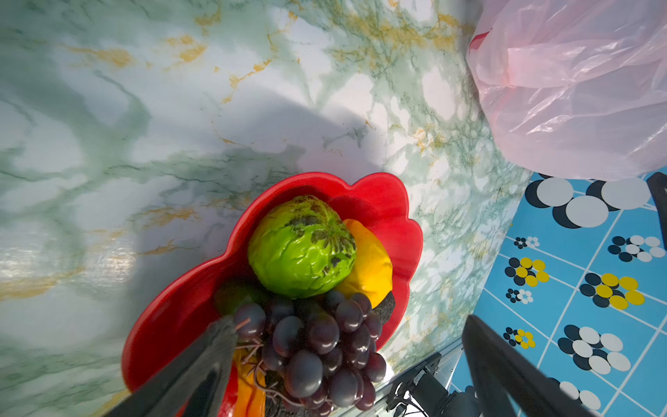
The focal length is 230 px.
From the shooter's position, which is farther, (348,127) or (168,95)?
(348,127)

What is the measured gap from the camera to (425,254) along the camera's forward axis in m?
0.390

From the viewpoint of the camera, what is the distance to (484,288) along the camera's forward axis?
2.451ft

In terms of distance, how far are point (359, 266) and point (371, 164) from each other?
0.348ft

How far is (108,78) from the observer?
0.114 metres

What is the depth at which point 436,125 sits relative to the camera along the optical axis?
0.297 meters

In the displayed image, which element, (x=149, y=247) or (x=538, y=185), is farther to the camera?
(x=538, y=185)

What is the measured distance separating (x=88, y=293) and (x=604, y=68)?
0.375m

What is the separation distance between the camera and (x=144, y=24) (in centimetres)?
11.6

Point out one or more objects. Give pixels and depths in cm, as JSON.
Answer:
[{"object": "marble-look table", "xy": [144, 127], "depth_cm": 12.8}, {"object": "red dish", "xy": [383, 197], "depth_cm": 21.5}]

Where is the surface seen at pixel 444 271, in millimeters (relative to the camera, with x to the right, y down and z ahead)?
(192, 144, 465)

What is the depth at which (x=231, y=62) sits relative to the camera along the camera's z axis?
0.468 feet

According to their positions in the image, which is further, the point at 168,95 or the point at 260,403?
the point at 260,403

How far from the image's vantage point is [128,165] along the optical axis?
0.421 feet

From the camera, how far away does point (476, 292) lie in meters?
0.665

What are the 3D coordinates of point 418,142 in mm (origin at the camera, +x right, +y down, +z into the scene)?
(86, -58, 284)

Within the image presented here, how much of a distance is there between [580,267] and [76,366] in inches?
35.13

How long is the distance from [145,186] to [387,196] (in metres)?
0.173
